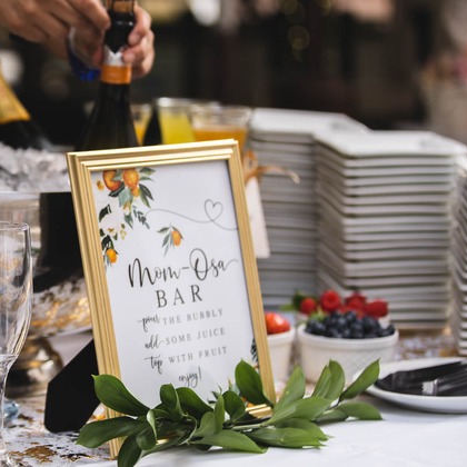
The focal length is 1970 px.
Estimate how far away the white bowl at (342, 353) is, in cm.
206.6
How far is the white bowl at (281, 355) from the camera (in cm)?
207.3
